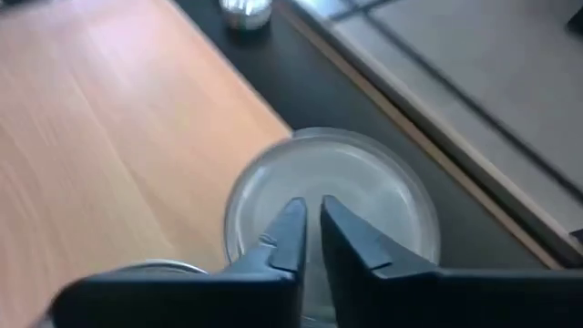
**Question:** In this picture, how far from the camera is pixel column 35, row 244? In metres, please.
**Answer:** 0.173

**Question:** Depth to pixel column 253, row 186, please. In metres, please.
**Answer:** 0.131

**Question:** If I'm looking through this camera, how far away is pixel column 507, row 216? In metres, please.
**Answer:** 0.345

